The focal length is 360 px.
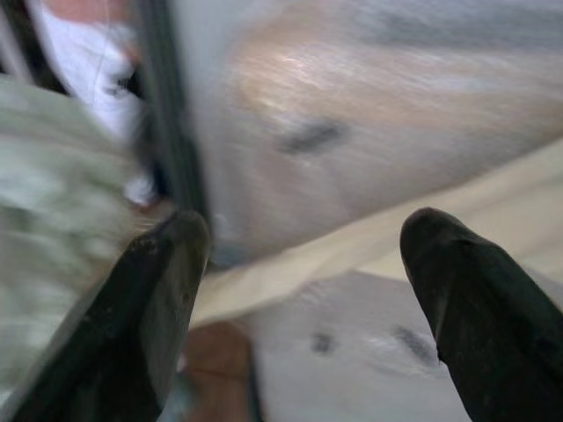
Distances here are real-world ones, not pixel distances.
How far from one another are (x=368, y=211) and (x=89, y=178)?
22.5cm

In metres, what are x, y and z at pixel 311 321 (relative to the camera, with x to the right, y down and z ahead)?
(0.029, 0.127, 0.402)

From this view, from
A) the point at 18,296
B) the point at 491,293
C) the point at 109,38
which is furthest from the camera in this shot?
the point at 109,38

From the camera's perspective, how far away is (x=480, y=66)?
25.9cm

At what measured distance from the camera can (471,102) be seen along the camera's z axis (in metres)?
0.263

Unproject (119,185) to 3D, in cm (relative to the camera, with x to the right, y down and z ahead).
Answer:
(-12.8, -1.9, 26.5)

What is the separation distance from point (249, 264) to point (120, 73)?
0.695m

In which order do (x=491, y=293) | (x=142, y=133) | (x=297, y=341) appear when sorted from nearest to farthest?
(x=491, y=293) < (x=297, y=341) < (x=142, y=133)

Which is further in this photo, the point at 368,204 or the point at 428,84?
the point at 368,204

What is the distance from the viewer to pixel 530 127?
0.257 metres

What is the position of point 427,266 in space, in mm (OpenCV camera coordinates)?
(35, 14, 87)

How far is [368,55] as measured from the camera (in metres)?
0.276

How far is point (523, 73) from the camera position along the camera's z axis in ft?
0.824

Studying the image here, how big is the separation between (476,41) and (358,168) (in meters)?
0.130

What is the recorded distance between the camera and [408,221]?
0.331 ft

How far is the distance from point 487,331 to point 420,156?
9.68 inches

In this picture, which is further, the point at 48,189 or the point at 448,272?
the point at 48,189

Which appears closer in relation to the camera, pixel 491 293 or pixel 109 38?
pixel 491 293

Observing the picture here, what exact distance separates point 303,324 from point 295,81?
0.880 ft

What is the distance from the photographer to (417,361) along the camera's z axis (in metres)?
0.370

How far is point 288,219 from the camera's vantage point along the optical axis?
346 millimetres

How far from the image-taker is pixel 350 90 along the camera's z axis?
0.281m

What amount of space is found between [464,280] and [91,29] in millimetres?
971
